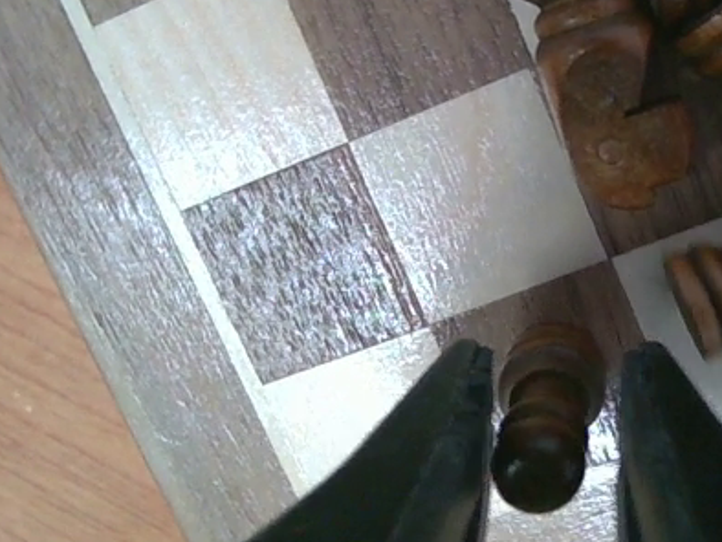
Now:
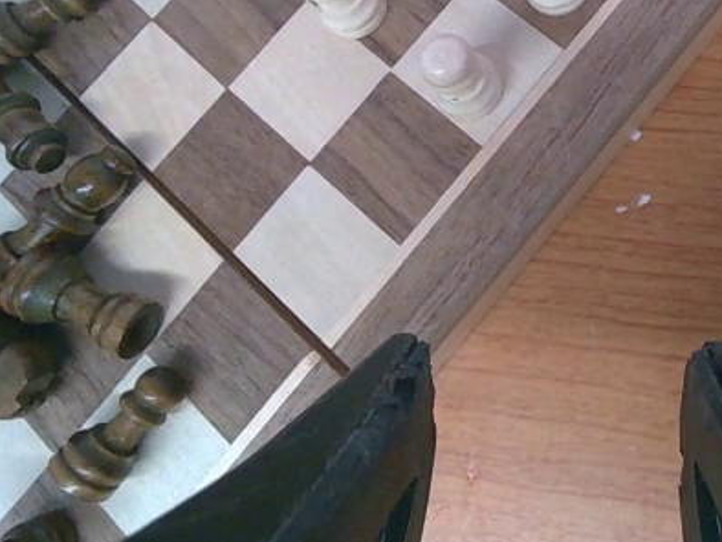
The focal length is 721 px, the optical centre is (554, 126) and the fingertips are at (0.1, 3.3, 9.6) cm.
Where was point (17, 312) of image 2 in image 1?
[721, 57]
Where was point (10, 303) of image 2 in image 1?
out of view
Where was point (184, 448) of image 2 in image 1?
out of view
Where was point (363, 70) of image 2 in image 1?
out of view
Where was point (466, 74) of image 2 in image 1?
out of view
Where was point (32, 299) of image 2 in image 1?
out of view
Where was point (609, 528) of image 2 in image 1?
out of view
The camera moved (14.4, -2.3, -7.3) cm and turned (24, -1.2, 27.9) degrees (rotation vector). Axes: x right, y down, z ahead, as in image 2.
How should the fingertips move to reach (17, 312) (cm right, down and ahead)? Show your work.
Match in image 1: (721, 57)
Lens distortion: small
With the camera's turn undone = (721, 57) rotated by (-24, 1.2, -27.9) degrees = (762, 277)
Disparity in x = 762 − 17 = 745 px
Pixels from centre = 762 − 554 = 208 px
Depth = (focal length × move right − pixels from centre × move ahead) ÷ disparity = (721 × 14.4 − 208 × (-7.3)) ÷ 745 = (10382.4 − (-1518.4)) ÷ 745 = 11900.8 ÷ 745 = 16.0 cm
Right of the camera ≈ -12.1 cm
Down from the camera ≈ 4.2 cm
From the fingertips = (right, down, depth) − fingertips = (-12.1, 4.2, 16.0) − (0.1, 3.3, 9.6) = (-12.2, 0.9, 6.4) cm
Would closing now pinch that exact spot? no
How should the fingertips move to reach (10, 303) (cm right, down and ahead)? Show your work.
Match in image 1: out of view, so can't triangulate
Estimated depth ≈ 15.7 cm
Right of the camera ≈ -12.1 cm
Down from the camera ≈ 3.9 cm
From the fingertips = (right, down, depth) − fingertips = (-12.1, 3.9, 15.7) − (0.1, 3.3, 9.6) = (-12.2, 0.6, 6.1) cm
Would closing now pinch that exact spot? no
